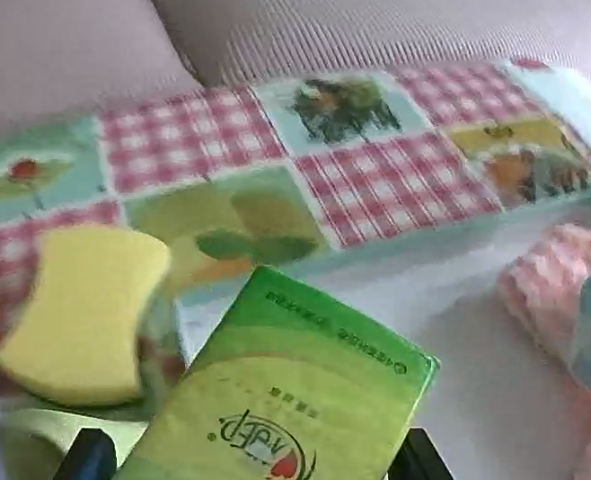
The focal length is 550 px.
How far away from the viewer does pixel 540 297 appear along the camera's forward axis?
0.275 metres

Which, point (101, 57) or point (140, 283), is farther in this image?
point (101, 57)

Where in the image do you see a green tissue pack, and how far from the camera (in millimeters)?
(267,445), 99 millimeters

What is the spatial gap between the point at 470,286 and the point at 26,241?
27.7cm

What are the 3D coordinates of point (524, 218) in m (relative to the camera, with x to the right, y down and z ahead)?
(0.146, -0.016, 0.332)

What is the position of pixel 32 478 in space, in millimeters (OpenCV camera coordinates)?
(-110, 99, 197)

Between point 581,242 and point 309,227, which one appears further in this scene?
point 309,227

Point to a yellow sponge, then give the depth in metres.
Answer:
(88, 326), 0.256 metres

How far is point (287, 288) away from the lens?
11.7 cm

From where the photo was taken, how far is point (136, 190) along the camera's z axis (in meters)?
0.357

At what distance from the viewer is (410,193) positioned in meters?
0.374

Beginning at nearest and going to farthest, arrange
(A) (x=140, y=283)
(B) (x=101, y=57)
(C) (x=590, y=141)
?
1. (A) (x=140, y=283)
2. (C) (x=590, y=141)
3. (B) (x=101, y=57)

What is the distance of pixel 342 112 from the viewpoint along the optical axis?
1.389 ft

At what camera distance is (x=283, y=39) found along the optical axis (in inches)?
20.37

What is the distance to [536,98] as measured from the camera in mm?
469

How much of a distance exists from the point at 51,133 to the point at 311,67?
23.9cm

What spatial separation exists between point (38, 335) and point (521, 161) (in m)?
0.359

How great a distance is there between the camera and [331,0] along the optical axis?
566mm

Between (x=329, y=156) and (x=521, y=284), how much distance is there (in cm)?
16.7
